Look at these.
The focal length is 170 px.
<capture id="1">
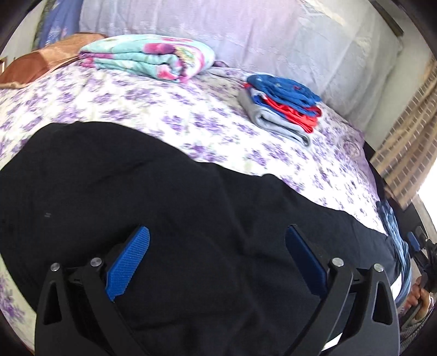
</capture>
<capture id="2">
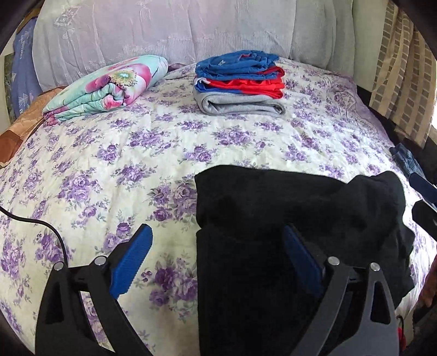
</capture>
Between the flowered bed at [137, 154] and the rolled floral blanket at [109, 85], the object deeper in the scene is the rolled floral blanket.
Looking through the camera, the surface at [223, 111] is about 36.1 centimeters away.
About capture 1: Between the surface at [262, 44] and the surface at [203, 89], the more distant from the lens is the surface at [262, 44].
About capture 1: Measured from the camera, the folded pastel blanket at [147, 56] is 35.3 centimeters away.
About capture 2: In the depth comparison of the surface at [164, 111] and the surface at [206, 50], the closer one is the surface at [164, 111].
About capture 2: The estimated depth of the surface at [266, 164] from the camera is 23.8 centimeters.
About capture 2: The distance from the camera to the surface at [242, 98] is 36.2 centimeters.
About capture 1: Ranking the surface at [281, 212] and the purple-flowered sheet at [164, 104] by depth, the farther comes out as the purple-flowered sheet at [164, 104].
